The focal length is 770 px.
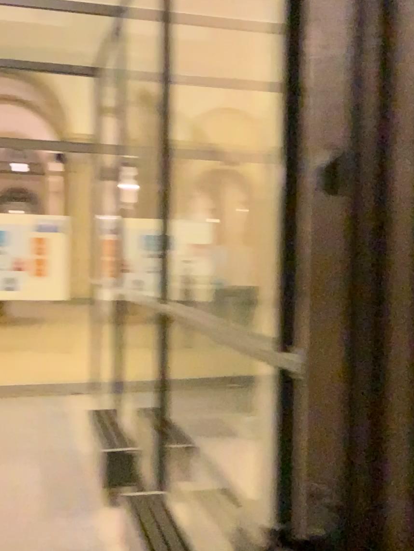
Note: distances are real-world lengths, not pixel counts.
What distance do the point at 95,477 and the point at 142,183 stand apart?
5.70ft

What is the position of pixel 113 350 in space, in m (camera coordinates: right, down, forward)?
(-0.49, 0.40, 4.13)

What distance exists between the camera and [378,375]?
797 mm

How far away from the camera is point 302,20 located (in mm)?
963

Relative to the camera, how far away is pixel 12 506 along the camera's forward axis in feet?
13.6

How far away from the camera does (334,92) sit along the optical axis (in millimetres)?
881

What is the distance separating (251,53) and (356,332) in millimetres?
2708

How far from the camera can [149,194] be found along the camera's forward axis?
3901 millimetres

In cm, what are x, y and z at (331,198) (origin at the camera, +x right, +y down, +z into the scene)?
(14, -9, 89)

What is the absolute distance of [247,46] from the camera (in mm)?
3364

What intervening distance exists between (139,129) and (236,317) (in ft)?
5.86

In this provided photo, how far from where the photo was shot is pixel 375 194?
0.80 metres

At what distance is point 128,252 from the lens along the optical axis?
13.4ft

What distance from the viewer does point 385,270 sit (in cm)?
79

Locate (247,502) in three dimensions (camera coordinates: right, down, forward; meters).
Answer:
(0.17, 0.93, 3.18)

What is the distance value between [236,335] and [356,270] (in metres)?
1.52
